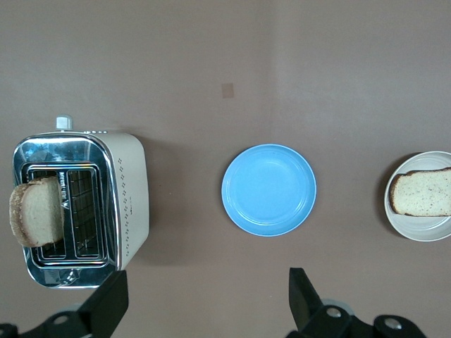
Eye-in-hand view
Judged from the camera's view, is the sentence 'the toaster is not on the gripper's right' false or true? True
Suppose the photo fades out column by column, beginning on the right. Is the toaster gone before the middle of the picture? No
